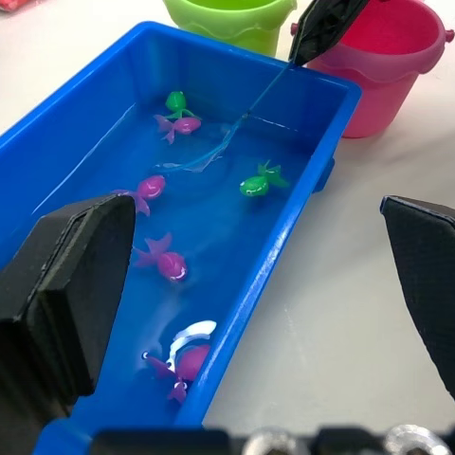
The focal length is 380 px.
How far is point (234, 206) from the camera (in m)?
0.294
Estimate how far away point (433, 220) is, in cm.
7.6
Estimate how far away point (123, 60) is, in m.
0.296
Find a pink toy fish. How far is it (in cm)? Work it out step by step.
Location: (170, 263)
Opposite edges: (137, 266), (180, 255)
Apparent size = sqrt((180 - 137)^2 + (266 - 255)^2) = 44 px
Actual size ≈ 3.1 cm
Distance = focal length * actual size / apparent size = 380 * 3.1 / 44 = 26.8 cm
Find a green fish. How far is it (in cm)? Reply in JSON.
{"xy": [256, 185], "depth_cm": 28.5}
